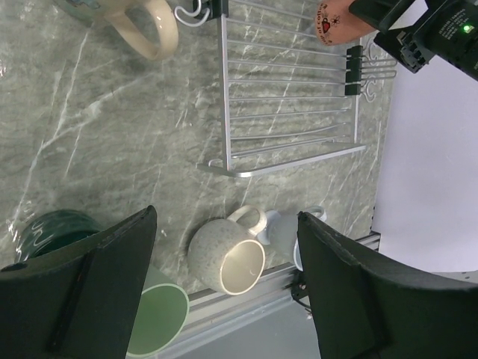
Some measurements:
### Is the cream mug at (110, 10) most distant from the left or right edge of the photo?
Right

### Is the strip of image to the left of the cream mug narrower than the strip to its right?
Yes

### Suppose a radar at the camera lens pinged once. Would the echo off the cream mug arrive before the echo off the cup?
Yes

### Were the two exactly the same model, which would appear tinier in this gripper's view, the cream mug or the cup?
The cup

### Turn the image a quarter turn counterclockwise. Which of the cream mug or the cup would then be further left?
The cream mug

